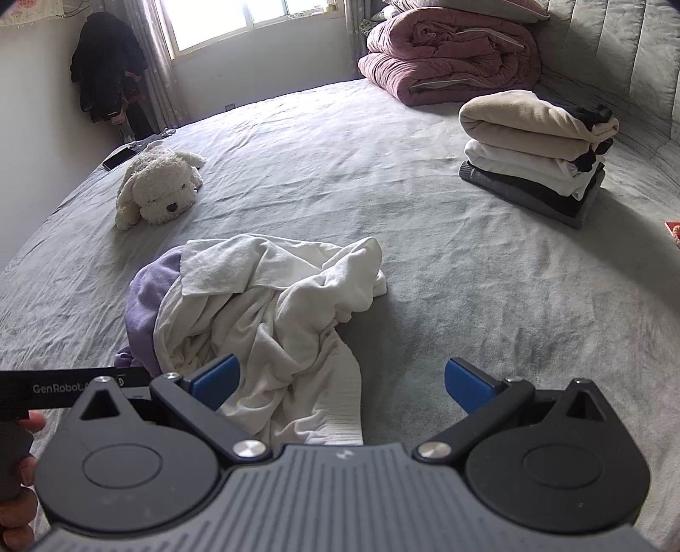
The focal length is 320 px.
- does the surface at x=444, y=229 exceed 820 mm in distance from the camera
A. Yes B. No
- B
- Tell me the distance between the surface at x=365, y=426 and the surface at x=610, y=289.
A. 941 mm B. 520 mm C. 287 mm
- C
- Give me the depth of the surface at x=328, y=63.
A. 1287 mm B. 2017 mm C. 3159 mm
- B
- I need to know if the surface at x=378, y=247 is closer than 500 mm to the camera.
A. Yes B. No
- A
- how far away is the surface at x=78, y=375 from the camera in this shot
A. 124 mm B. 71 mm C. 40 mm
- A
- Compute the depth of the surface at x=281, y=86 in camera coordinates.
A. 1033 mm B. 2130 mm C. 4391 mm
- B
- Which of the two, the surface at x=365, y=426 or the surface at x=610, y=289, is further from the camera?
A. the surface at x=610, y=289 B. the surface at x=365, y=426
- A
